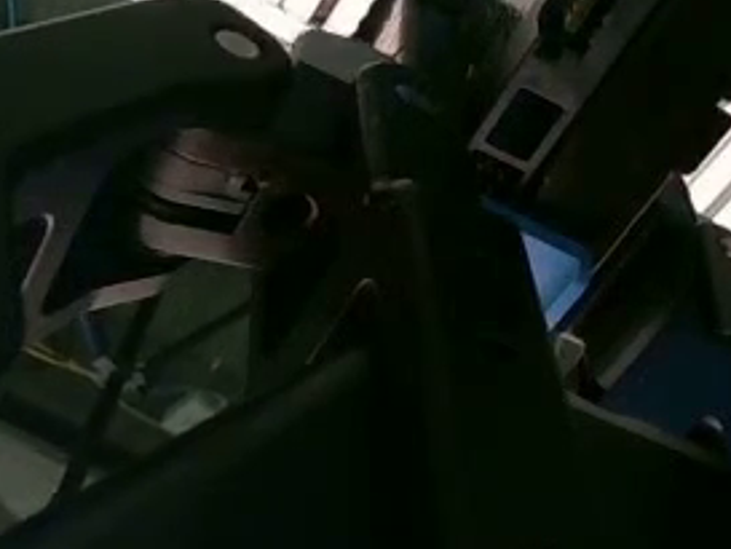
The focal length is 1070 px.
Out of pixel (89, 156) and pixel (534, 534), which one is the farther away? Pixel (89, 156).
How far off is pixel (547, 504) from whoever took this picture in centimeters? No need to be exact. Don't use digits. Seven centimetres.
So how far away from us is pixel (520, 167) in this picture in centimeters? No need to be exact. Don't use digits. Twelve centimetres.
Need to know the nearer one: pixel (566, 413) or pixel (574, 162). Pixel (566, 413).
Estimate depth: pixel (228, 62). Use centimeters. No need to be exact. Don't use digits. Eleven centimetres.
